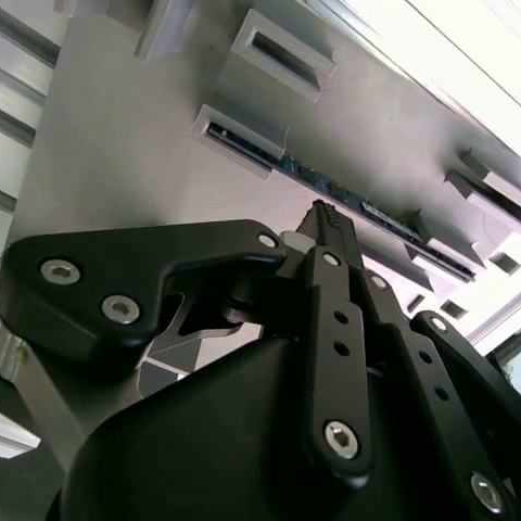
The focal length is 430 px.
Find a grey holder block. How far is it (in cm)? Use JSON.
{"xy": [264, 43], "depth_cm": 15.1}
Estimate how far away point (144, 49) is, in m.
0.135
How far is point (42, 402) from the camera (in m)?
0.073
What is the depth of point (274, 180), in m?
0.200
